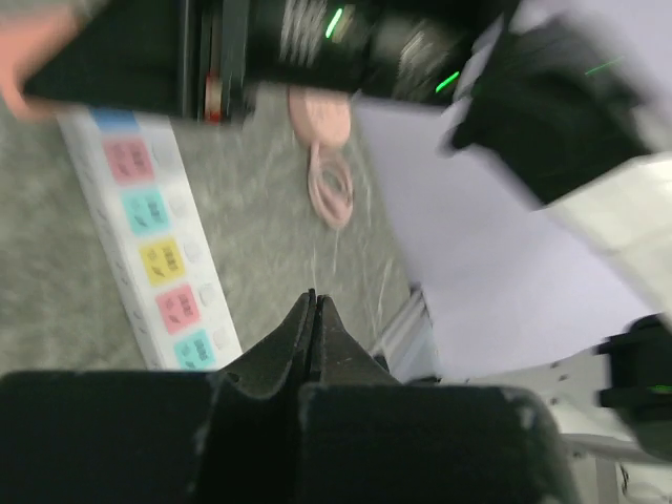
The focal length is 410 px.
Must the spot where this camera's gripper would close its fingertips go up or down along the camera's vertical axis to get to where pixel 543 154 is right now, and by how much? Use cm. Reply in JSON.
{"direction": "up", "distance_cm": 6.2}

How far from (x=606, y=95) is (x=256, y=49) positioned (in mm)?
149

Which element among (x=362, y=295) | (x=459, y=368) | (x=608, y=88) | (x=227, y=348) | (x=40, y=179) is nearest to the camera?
(x=608, y=88)

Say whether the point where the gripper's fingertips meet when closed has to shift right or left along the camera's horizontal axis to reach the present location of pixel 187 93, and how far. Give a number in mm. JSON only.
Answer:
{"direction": "left", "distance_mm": 58}

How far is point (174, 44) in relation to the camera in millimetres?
179

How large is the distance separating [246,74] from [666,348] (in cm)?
33.5

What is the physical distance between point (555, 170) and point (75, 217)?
325mm

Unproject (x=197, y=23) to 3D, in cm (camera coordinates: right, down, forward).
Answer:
(-5.9, -9.9, 17.5)

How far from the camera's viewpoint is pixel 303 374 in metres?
0.080

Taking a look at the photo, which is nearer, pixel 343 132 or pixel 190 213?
pixel 190 213

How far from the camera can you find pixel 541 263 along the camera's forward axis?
2.119ft

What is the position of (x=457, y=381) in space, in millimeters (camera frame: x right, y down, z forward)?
(251, 260, 839)

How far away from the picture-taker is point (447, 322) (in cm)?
78.7

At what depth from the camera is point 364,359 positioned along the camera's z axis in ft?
0.287

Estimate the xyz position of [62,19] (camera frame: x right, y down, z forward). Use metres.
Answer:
(-0.121, -0.104, 0.180)

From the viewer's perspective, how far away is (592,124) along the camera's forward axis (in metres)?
0.171

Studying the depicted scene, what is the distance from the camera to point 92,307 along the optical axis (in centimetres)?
31.6

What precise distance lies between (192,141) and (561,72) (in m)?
0.338

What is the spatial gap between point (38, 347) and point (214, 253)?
6.65 inches

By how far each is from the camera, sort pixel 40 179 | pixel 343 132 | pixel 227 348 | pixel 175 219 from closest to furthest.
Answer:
pixel 40 179
pixel 175 219
pixel 227 348
pixel 343 132

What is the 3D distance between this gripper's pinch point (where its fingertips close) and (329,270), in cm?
41.5

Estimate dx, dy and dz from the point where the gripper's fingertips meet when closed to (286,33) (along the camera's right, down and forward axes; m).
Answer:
(-0.016, -0.116, 0.031)

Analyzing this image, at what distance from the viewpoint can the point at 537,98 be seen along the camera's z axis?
0.167 metres

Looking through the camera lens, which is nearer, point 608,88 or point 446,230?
point 608,88

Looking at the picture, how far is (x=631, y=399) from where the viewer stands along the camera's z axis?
29.4 cm

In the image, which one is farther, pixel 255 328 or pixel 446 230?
pixel 446 230

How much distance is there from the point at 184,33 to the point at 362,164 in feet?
1.681
